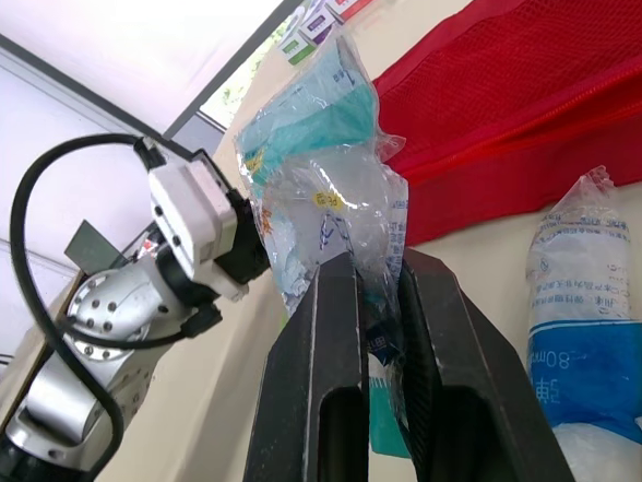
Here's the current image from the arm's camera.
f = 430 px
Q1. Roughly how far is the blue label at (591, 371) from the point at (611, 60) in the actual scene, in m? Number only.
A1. 0.135

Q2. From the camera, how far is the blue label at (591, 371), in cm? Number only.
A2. 12.8

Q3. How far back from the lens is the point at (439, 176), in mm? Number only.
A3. 233

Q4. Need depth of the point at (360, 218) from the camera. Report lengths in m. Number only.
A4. 0.085

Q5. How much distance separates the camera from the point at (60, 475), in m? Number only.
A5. 0.243

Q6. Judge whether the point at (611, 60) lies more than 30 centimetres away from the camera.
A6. No.

